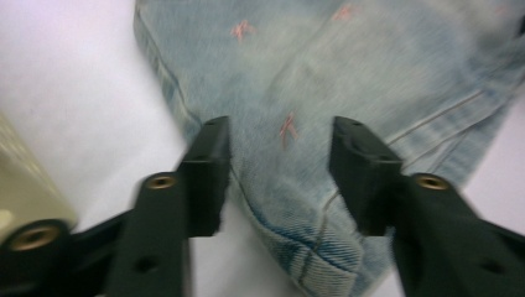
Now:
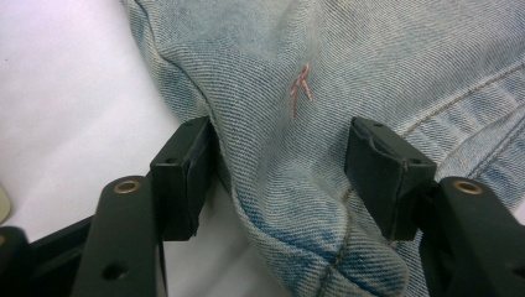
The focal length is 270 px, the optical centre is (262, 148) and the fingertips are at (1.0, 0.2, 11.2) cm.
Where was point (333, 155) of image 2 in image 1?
[316, 176]
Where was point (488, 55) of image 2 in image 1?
[420, 104]
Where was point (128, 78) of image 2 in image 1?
[158, 125]
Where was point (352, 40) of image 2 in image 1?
[324, 96]
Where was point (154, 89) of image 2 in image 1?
[178, 134]
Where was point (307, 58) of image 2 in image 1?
[291, 110]
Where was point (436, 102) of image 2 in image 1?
[385, 139]
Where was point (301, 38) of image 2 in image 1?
[287, 96]
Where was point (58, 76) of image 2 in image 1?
[106, 124]
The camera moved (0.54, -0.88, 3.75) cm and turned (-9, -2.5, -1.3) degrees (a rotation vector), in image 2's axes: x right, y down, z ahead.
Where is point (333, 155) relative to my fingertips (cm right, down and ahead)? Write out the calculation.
Match in image 1: (316, 176)
Lens distortion: small
Without the rotation = (316, 176) rotated by (9, 2.5, 1.3) degrees = (328, 135)
Disparity in y = 135 - 155 = -20 px
Pixels from centre = 135 - 148 = -13 px
Depth = (focal length × move down - pixels from centre × move ahead) / disparity = (270 × (-0.88) - (-13) × 3.75) / (-20) = (-237.6 - (-48.75)) / (-20) = -188.85 / (-20) = 9.4 cm
Right of the camera = (x - centre x) × depth / focal length = (333 - 262) × 9.4 / 270 = 2.5 cm
Down from the camera = (y - centre y) × depth / focal length = (155 - 148) × 9.4 / 270 = 0.2 cm
Offset = (right, down, depth) - fingertips = (2.5, 0.2, 9.4) - (1.0, 0.2, 11.2) = (1.5, 0.0, -1.8) cm
Between the fingers? yes
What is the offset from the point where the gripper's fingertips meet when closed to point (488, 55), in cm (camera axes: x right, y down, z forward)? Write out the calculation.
Match in image 1: (420, 104)
Lens distortion: small
Without the rotation = (420, 104) rotated by (9, 2.5, 1.3) degrees = (444, 61)
Disparity in x = 444 - 488 = -44 px
Pixels from centre = 444 - 262 = 182 px
Depth = (focal length × move right - pixels from centre × move ahead) / disparity = (270 × 0.54 - 182 × 3.75) / (-44) = (145.8 - 682.5) / (-44) = -536.7 / (-44) = 12.2 cm
Right of the camera = (x - centre x) × depth / focal length = (488 - 262) × 12.2 / 270 = 10.2 cm
Down from the camera = (y - centre y) × depth / focal length = (55 - 148) × 12.2 / 270 = -4.2 cm
Offset = (right, down, depth) - fingertips = (10.2, -4.2, 12.2) - (1.0, 0.2, 11.2) = (9.2, -4.4, 1.0) cm
Between the fingers? no
